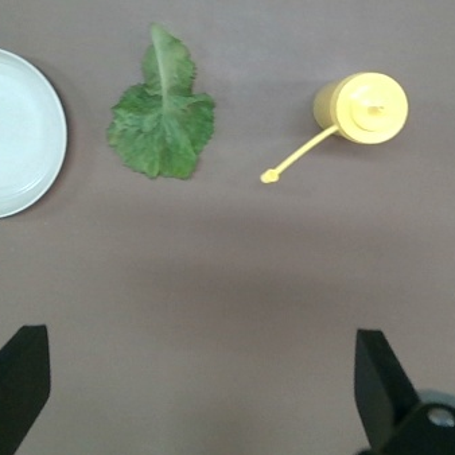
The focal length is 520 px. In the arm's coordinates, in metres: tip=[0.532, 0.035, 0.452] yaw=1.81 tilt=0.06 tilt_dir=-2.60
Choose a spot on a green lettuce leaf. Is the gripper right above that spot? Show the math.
Green lettuce leaf: at (162, 127)
Where the gripper would land: (236, 181)
Error right in the image ≈ -0.083 m
Error up in the image ≈ 0.065 m
Image right, in the arm's axes = (cos(yaw), sin(yaw)) = (cos(1.81), sin(1.81)) = (-0.237, 0.972)
Image up, in the arm's axes = (-sin(yaw), cos(yaw)) = (-0.972, -0.237)
Move = error right × image right + error up × image up = -0.083 × (-0.237, 0.972) + 0.065 × (-0.972, -0.237) = (-0.044, -0.096) m
New position = tip + move = (0.532, 0.035) + (-0.044, -0.096) = (0.488, -0.061) m
Distance to move = √((-0.044)² + (-0.096)²) = 0.106 m
Lined up (within 0.02 m)? 0.106 ≥ 0.02, so no
